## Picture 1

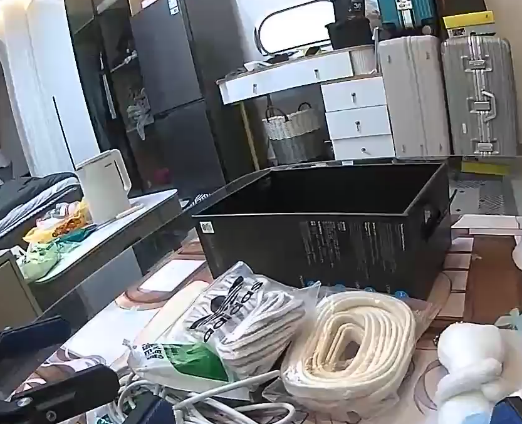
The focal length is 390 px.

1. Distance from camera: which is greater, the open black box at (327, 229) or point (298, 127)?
point (298, 127)
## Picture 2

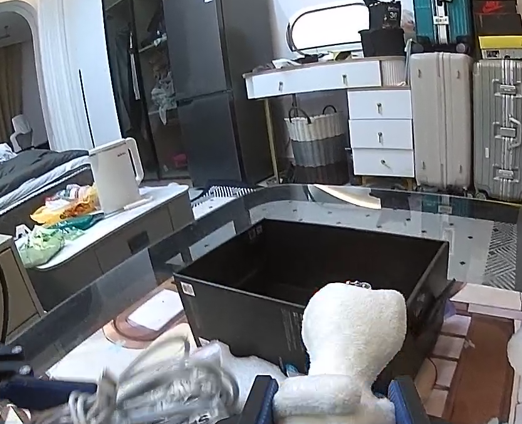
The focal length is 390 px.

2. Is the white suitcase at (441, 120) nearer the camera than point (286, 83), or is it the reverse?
the white suitcase at (441, 120)
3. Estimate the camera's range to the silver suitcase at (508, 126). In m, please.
1.487 meters
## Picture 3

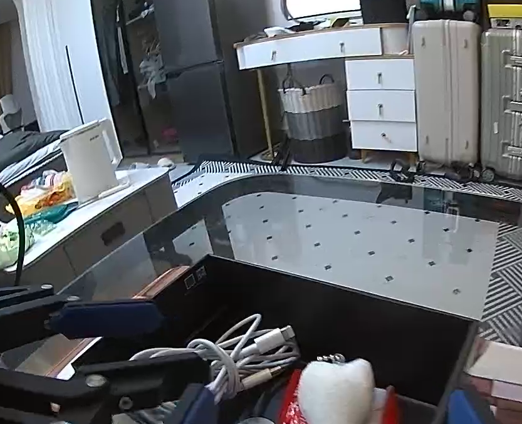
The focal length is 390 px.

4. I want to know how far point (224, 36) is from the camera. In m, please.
2.119 meters
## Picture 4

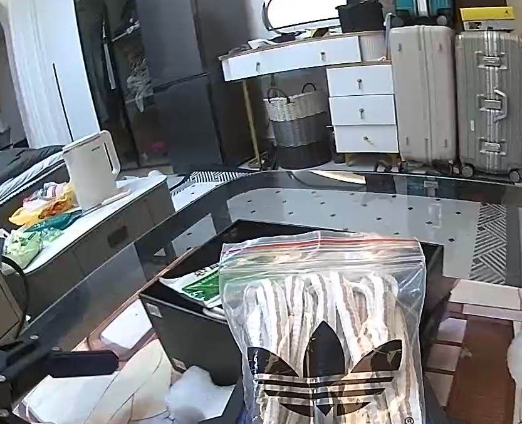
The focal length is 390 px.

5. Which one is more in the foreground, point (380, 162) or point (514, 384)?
point (514, 384)
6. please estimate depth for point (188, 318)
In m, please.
0.225 meters
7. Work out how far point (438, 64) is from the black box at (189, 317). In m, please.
1.757 meters
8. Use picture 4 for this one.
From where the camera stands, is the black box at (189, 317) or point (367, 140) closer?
the black box at (189, 317)
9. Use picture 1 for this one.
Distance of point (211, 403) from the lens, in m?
0.155 meters
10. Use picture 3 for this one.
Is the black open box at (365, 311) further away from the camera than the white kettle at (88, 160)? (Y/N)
N
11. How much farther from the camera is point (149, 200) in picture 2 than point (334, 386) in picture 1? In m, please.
1.076 meters
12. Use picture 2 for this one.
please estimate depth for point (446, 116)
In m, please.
1.675 meters
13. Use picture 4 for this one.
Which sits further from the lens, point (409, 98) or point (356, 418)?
point (409, 98)
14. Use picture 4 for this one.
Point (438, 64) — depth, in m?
1.564 meters
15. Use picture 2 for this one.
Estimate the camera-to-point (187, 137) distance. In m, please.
2.664 meters
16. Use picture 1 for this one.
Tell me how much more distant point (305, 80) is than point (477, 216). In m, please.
1.684 meters
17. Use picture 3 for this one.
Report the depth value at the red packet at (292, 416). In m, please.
0.174 meters
